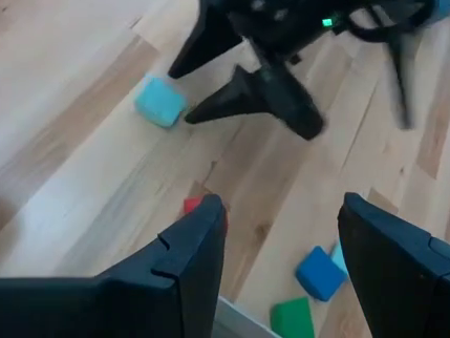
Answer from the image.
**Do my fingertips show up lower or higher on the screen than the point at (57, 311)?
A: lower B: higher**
B

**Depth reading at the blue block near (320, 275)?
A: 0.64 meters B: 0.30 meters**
B

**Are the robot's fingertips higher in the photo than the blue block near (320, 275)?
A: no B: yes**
B

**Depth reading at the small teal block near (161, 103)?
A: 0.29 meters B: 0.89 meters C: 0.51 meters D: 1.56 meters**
A

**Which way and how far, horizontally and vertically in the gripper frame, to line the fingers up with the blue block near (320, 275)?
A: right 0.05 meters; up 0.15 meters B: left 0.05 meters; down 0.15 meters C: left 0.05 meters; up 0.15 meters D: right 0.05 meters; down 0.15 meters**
D

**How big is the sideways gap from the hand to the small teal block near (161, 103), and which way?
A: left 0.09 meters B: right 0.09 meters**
A

